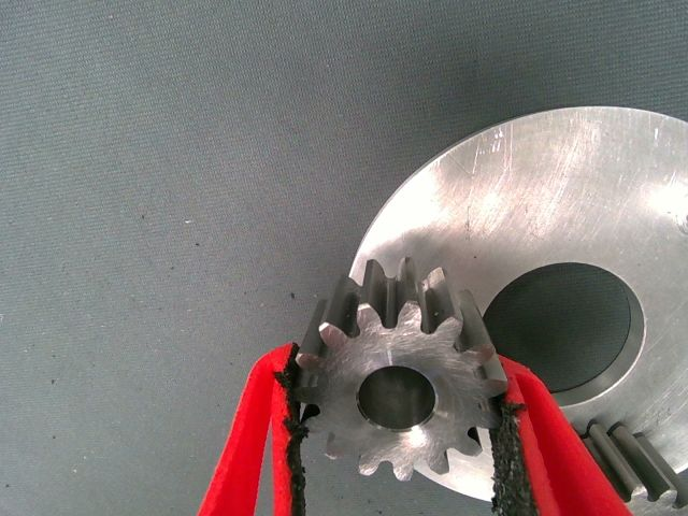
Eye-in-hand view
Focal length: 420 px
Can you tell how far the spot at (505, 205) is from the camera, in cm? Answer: Around 11.5 centimetres.
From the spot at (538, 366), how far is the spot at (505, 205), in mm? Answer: approx 57 millimetres
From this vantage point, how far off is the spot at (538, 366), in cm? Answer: It's roughly 13.6 centimetres from the lens.
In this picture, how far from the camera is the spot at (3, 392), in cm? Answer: Looks like 15.7 centimetres.
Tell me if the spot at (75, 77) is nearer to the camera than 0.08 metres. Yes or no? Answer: No.
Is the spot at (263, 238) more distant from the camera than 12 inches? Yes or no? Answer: No.
